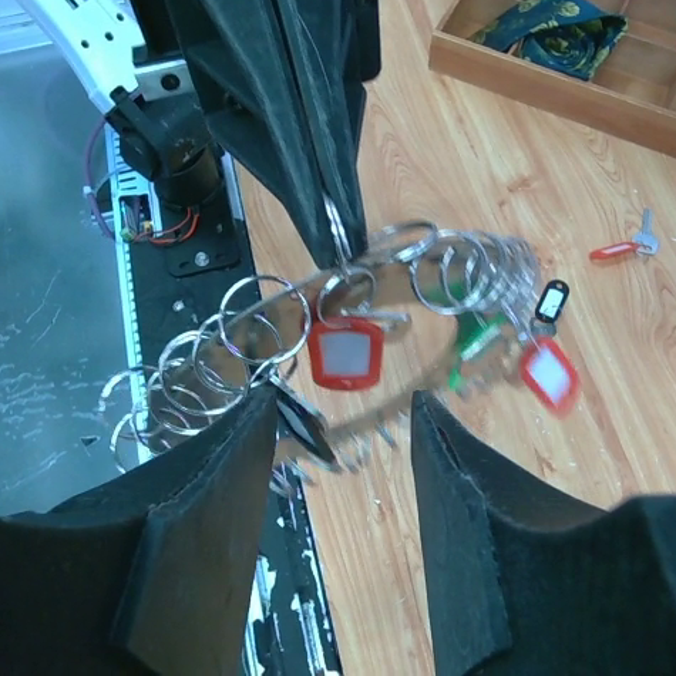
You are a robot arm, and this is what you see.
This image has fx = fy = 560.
1. If the red tag located at x=628, y=248 were slid straight toward the red-tagged key located at x=346, y=347, would it move right or left across the image? Format: JSON
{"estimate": "left"}
2. After rotating the photo 90 degrees counterclockwise, is the red-tagged key located at x=346, y=347 lower or higher than the red tag located at x=628, y=248? Format: JSON
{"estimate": "lower"}
3. If an object at the centre and the wooden compartment tray located at x=656, y=96 were listed from right to left, would the wooden compartment tray located at x=656, y=96 be listed before or after the centre object? Format: JSON
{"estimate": "before"}
4. To set a cup down right next to the wooden compartment tray located at x=656, y=96, which side of the image should it go on, left or right? Format: JSON
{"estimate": "right"}
